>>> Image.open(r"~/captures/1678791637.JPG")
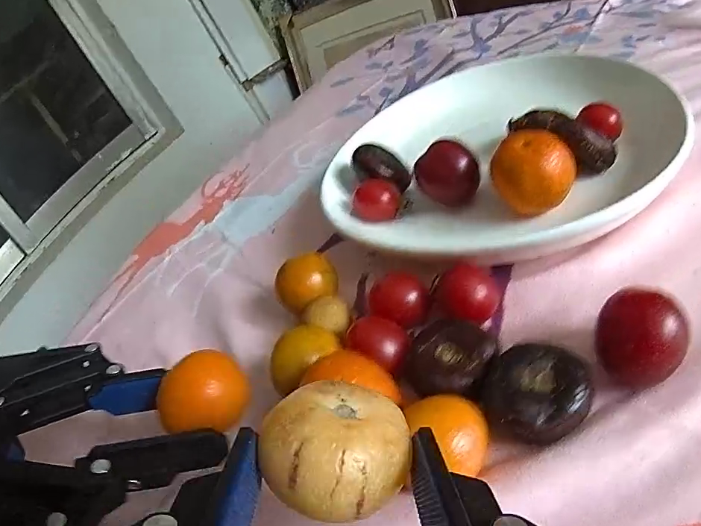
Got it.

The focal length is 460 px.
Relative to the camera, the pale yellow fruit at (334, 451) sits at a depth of 107 mm.
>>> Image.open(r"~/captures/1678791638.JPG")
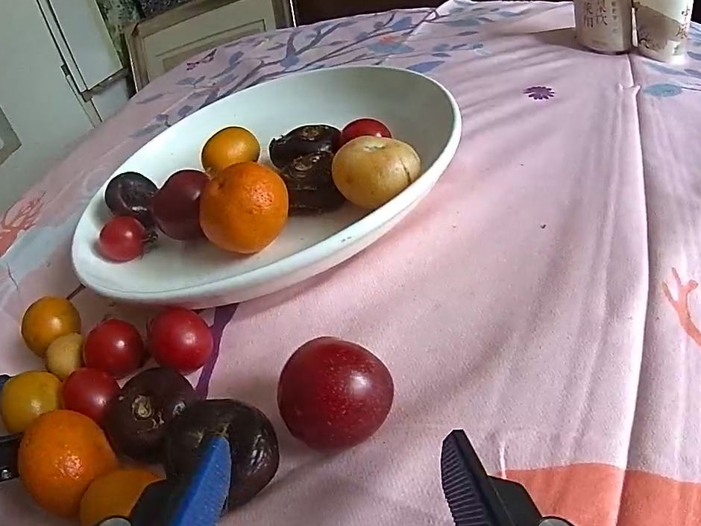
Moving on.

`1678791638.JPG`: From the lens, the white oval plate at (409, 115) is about 274 mm away.
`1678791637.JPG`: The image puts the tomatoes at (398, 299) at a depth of 220 mm.
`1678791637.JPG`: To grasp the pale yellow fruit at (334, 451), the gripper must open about 39 mm.
